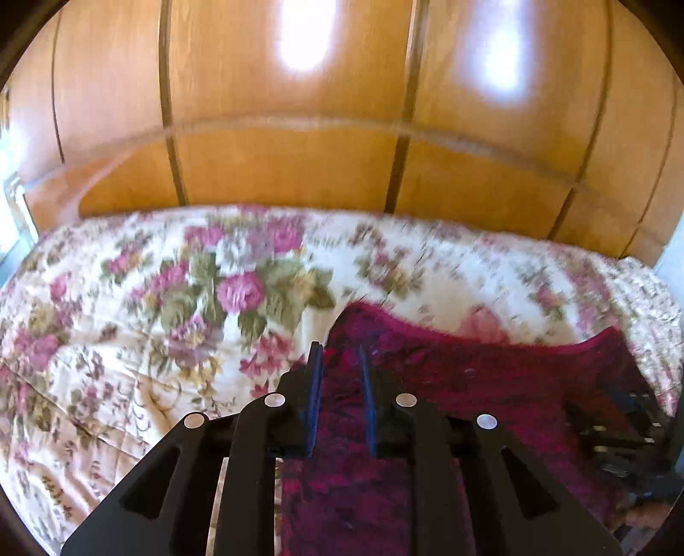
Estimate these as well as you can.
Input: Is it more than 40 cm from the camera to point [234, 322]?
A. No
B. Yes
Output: A
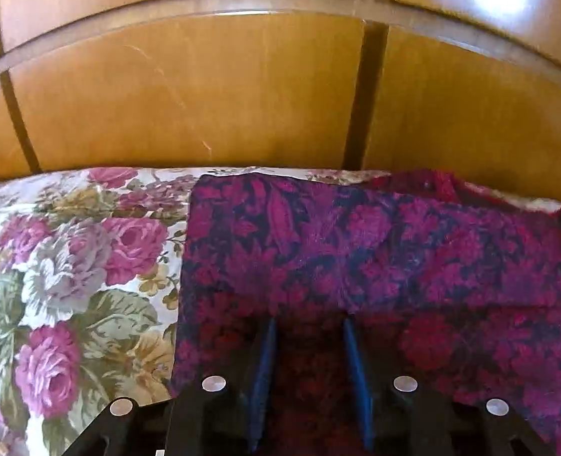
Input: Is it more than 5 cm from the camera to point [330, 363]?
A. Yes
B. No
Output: A
